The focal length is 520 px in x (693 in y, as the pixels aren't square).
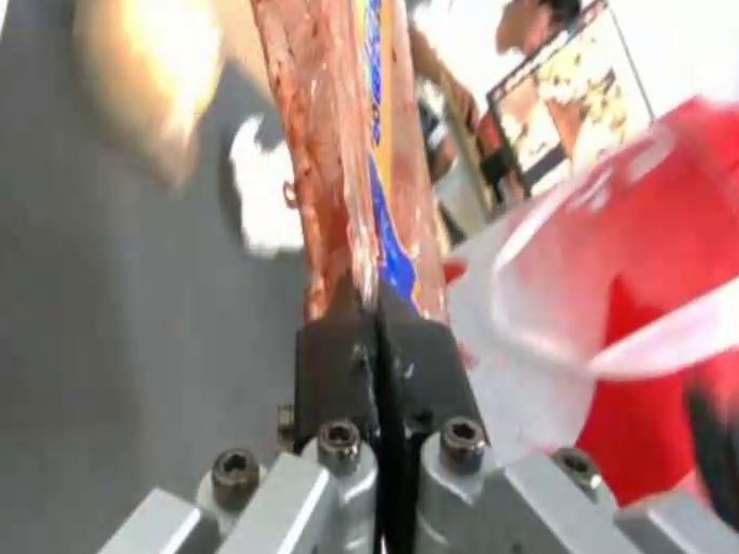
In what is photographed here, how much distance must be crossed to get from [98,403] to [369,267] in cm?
12.6

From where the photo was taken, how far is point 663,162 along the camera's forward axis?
13.14 inches

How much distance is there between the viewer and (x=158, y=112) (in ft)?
0.823

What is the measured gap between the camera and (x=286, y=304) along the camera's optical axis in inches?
13.61

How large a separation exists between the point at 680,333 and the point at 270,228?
10.06 inches

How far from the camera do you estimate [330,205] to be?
0.134 meters

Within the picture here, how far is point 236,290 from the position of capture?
301 millimetres

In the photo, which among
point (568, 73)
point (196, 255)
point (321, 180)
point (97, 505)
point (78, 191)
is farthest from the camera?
point (568, 73)

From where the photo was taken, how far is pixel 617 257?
1.135 ft

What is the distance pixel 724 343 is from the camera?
301 millimetres

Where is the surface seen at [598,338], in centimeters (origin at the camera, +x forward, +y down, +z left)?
(34.7, 3.0, -14.5)

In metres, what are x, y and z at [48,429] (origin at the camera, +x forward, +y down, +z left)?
(0.171, 0.040, 0.113)

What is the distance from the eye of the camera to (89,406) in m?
0.188

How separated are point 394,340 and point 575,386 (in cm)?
26.7

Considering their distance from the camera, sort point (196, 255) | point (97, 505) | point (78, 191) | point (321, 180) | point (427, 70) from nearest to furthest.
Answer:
point (321, 180) → point (97, 505) → point (78, 191) → point (196, 255) → point (427, 70)

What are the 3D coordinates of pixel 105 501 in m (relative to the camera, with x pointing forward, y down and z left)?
(0.180, 0.062, 0.097)

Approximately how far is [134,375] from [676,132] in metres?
0.324

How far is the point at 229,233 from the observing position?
1.033ft

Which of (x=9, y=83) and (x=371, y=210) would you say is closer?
(x=371, y=210)

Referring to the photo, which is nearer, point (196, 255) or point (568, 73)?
point (196, 255)

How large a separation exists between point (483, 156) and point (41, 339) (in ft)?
5.262

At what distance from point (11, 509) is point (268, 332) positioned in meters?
0.175

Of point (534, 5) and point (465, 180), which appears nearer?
point (465, 180)
